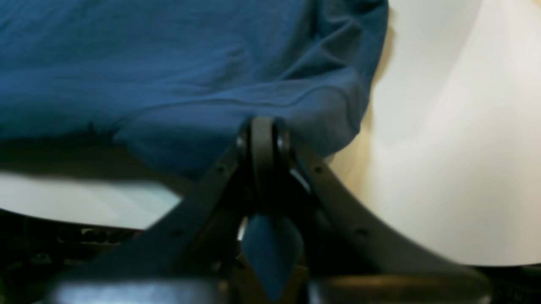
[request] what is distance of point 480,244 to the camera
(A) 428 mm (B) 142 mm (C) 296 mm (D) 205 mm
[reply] (D) 205 mm
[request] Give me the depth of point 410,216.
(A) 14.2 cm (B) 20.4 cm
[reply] (B) 20.4 cm
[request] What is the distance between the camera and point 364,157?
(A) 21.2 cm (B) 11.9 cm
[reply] (A) 21.2 cm
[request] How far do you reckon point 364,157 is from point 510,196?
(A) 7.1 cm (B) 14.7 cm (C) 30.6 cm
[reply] (B) 14.7 cm
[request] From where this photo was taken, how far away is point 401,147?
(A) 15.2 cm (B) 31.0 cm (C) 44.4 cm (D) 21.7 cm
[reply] (D) 21.7 cm
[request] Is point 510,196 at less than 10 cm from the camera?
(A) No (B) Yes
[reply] (A) No
